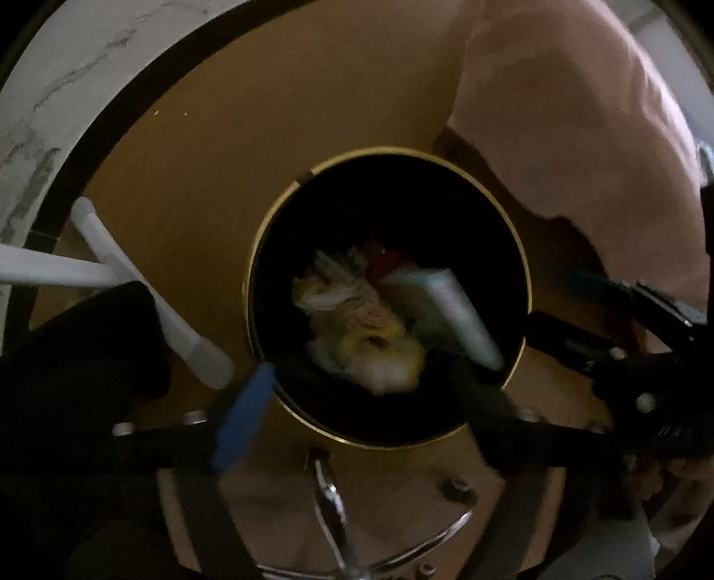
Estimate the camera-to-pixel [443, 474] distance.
About 46.1 cm.
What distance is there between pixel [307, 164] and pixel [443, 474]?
About 67.8 cm.
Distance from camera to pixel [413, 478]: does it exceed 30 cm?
Yes.
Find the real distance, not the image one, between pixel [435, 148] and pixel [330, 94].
About 25.4 cm.
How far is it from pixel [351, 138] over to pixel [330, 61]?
About 24.5 cm.
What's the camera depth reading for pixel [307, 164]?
About 46.5 cm.
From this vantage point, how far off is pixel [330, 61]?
About 47.2 cm.
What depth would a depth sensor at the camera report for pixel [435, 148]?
About 49.3 cm.
